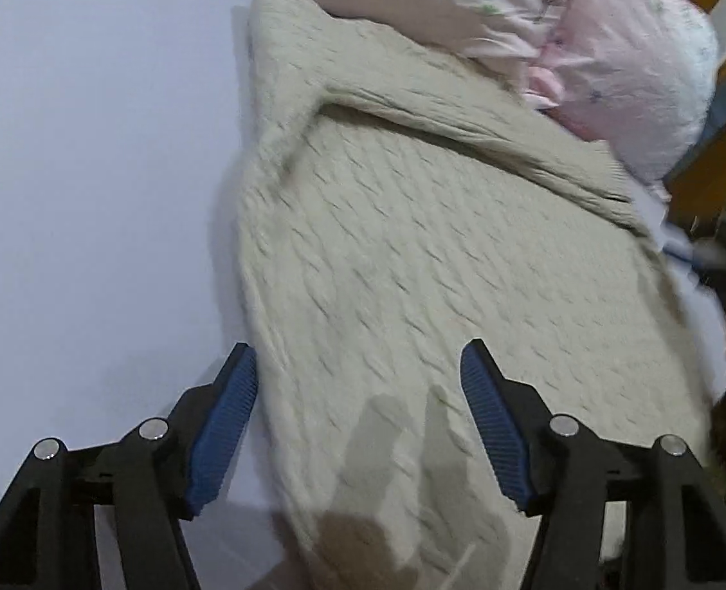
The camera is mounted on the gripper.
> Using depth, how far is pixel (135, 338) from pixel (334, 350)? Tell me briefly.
Just about 6.6 cm.
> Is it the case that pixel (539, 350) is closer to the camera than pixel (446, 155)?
Yes.
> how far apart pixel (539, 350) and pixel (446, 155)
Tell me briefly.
That's roughly 13.2 cm.
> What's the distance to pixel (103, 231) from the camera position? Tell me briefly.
About 11.8 cm.
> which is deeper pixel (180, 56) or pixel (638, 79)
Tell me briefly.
Looks like pixel (638, 79).
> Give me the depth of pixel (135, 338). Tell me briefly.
10.8 cm.
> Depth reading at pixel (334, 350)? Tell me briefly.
Close to 13.5 cm.
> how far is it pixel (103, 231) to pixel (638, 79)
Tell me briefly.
Roughly 67.2 cm.
